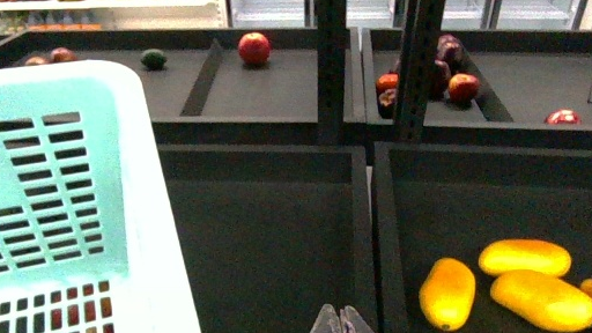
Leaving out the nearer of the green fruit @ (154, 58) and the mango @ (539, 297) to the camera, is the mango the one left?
no
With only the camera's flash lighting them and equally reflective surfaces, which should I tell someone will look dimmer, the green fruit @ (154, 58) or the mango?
the green fruit
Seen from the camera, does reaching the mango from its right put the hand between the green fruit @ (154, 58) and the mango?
no
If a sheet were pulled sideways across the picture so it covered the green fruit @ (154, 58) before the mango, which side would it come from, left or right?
left
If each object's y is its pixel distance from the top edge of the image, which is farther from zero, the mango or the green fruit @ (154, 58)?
the mango
